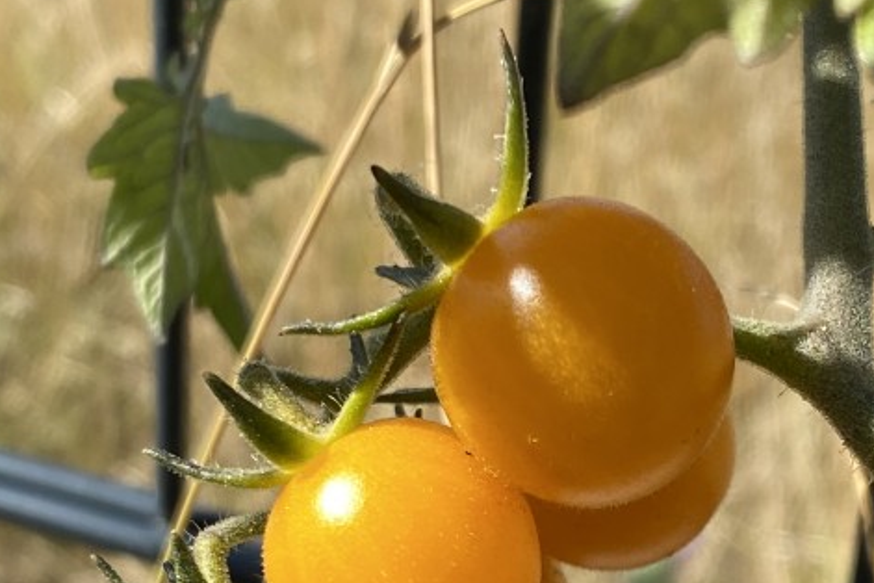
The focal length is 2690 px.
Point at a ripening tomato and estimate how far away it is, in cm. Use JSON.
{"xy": [581, 353], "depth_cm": 22.5}
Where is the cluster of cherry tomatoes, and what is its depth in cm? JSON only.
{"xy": [442, 544], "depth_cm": 23.0}
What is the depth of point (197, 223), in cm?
30.5
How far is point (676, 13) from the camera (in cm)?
19.5
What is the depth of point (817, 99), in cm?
24.9
